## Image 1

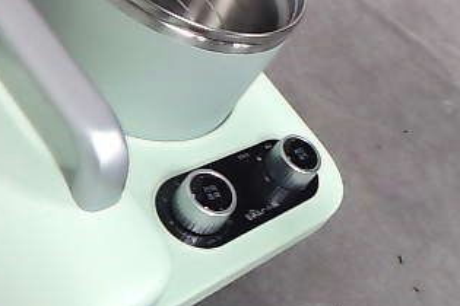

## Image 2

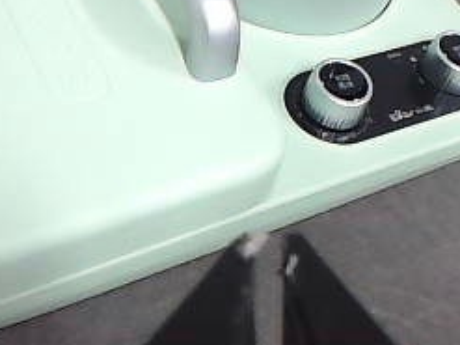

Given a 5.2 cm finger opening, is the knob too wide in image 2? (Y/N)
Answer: N
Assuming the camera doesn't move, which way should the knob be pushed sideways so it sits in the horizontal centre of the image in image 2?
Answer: left
